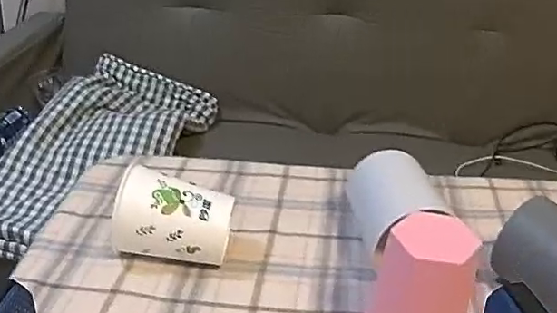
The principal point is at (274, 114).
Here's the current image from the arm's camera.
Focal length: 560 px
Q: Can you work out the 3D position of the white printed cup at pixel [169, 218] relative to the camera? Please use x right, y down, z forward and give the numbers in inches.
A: (-2.5, 2.4, 15.3)
